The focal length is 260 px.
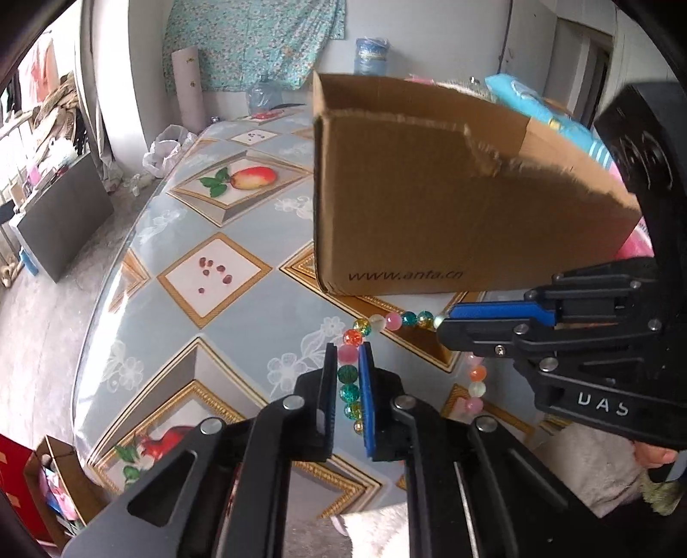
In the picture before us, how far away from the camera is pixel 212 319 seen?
0.157m

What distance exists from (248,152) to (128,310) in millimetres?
264

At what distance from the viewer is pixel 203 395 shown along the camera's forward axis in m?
0.127

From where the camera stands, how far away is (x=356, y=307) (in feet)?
0.567

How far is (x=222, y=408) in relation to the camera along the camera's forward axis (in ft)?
0.406

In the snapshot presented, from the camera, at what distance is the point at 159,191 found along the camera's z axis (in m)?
0.256

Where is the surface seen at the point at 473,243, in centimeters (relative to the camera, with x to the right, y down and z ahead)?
(7.8, -2.8, 14.4)

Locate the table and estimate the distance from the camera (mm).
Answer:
(241, 335), 153 mm

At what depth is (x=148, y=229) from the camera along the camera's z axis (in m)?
0.210

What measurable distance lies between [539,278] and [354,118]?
0.635ft

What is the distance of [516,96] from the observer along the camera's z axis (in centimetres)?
53.5

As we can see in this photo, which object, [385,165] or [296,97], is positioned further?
[296,97]

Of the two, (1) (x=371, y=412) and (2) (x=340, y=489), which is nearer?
(1) (x=371, y=412)

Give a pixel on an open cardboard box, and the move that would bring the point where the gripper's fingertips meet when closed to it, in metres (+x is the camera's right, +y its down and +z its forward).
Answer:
[429,193], offset (0.041, -0.080, -0.016)

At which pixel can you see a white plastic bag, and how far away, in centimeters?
(165, 150), 113.8 centimeters

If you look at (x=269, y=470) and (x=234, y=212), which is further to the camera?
(x=234, y=212)

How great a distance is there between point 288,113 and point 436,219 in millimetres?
473

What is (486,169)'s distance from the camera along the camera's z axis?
10.2cm

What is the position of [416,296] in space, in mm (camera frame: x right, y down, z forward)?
(51, 5, 182)

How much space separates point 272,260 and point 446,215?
0.417ft
